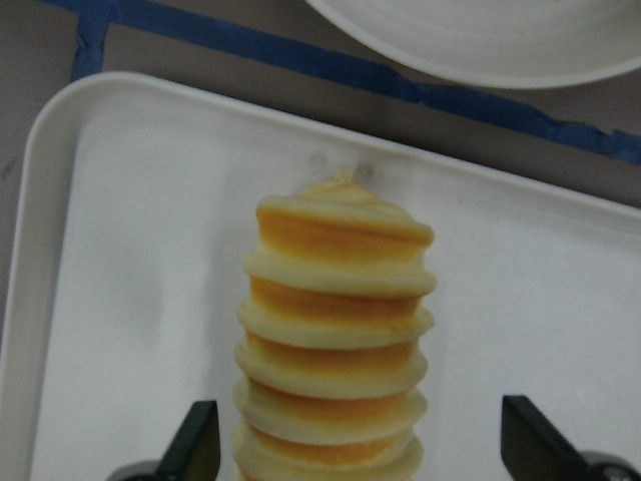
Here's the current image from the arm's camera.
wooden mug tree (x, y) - Wooden mug tree not found
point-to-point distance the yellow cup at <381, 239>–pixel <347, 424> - No yellow cup in this image
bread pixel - <335, 331>
